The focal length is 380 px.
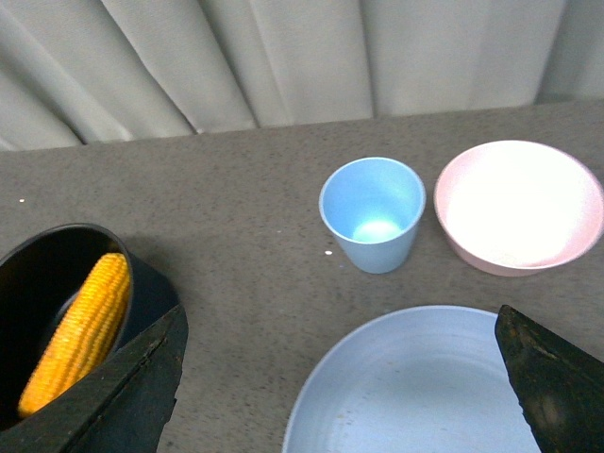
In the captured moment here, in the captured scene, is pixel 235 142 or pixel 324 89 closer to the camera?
pixel 324 89

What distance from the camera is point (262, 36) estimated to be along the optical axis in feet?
1.107

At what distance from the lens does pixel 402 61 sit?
370 millimetres

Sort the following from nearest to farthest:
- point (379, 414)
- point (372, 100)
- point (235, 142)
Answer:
point (379, 414), point (372, 100), point (235, 142)

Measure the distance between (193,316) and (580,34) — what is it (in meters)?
0.446

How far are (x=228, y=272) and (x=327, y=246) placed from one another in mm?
102

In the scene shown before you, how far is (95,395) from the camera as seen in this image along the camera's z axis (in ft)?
0.219

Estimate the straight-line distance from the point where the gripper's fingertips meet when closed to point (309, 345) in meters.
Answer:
0.231

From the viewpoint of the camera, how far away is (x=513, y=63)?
1.149 ft

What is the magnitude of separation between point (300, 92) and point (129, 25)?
17.1 cm

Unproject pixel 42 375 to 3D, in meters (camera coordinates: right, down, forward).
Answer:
(-0.214, 0.119, 0.307)

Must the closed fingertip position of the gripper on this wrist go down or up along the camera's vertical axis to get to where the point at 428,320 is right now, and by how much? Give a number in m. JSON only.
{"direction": "down", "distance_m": 0.044}

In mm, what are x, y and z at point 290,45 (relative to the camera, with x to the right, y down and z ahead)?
(-11, -171, 345)

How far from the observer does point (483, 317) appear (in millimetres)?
267

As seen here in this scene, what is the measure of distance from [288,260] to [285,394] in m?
0.120

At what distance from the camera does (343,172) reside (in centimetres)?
29.5

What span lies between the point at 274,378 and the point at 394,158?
24.6cm

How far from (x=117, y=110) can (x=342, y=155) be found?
0.284m

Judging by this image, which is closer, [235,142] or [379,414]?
[379,414]

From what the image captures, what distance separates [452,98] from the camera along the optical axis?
39.6 centimetres

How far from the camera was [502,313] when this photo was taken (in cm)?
9.8

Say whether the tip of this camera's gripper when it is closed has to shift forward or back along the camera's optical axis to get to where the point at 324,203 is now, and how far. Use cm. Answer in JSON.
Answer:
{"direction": "forward", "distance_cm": 18.4}

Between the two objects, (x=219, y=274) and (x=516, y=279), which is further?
(x=219, y=274)

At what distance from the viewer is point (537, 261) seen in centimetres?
30.2

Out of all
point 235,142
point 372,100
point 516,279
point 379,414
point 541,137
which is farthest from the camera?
point 235,142

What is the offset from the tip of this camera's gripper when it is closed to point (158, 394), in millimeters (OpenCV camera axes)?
(-40, 14, -17)

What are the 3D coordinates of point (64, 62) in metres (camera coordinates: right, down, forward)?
(-0.253, -0.179, 0.396)
